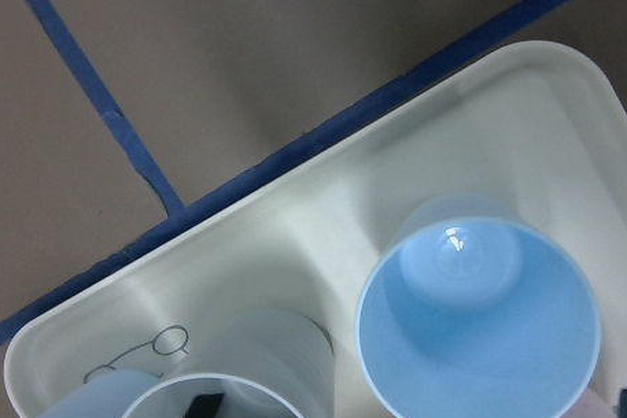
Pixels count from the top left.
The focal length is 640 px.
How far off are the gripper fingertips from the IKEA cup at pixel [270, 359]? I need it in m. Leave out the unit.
0.082
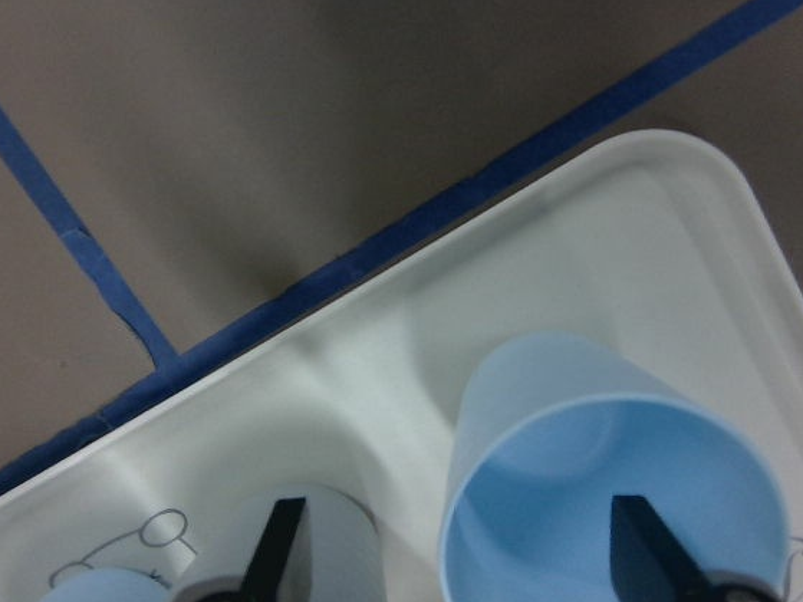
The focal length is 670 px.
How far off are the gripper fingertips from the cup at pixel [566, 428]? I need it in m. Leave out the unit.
0.077
